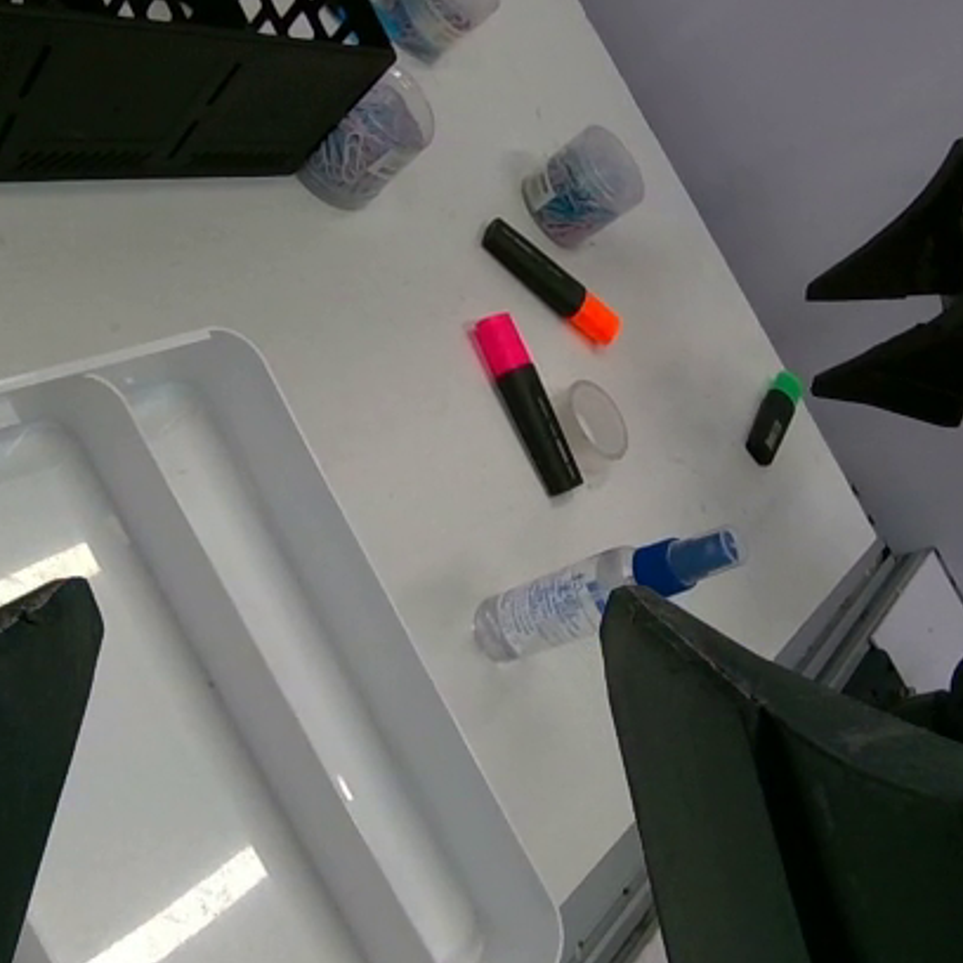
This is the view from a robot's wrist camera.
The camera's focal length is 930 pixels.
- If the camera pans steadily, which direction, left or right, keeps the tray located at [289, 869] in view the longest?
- Left.
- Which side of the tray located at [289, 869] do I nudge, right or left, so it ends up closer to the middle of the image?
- Left.
